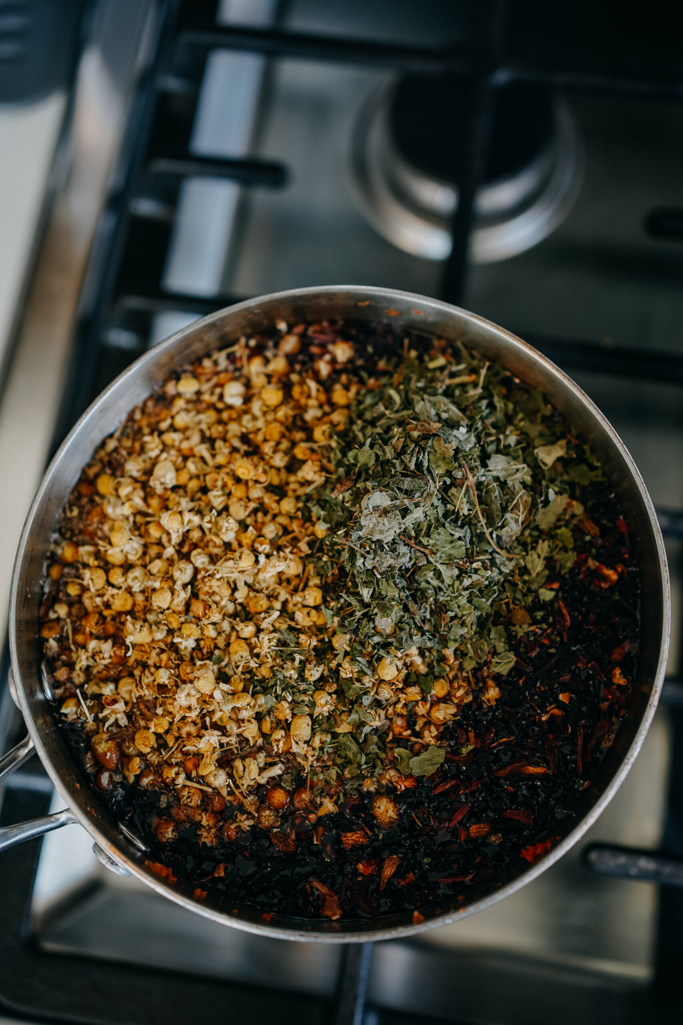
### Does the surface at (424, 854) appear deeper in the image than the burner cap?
no

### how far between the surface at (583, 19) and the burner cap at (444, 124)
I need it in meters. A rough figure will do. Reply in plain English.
About 0.09 m apart.

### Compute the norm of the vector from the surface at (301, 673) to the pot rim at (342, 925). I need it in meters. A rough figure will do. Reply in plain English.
Straight line: 0.08 m.

